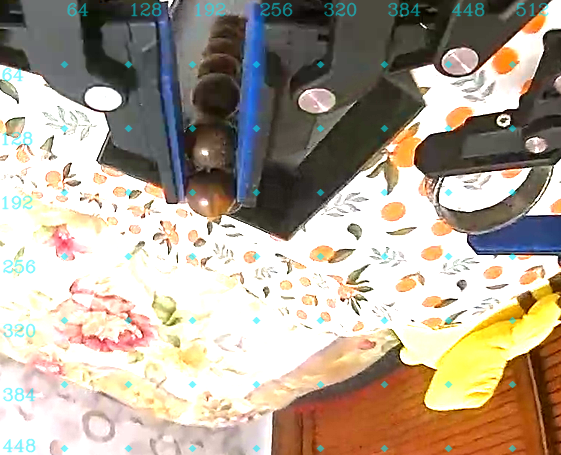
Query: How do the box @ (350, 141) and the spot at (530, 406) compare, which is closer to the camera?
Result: The box @ (350, 141).
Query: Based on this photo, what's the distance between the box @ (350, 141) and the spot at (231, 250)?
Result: 458 millimetres.
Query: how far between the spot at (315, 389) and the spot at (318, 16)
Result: 1221 millimetres.
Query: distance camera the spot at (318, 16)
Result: 73 millimetres.
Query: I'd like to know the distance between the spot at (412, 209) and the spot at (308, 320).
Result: 443 millimetres.
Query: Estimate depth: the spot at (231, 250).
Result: 708 millimetres.
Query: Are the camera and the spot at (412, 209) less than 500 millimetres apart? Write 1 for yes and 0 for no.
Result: 1
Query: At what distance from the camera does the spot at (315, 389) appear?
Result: 1197 millimetres.
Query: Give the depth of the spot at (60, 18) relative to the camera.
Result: 62 millimetres.
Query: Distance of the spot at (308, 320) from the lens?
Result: 764 millimetres.
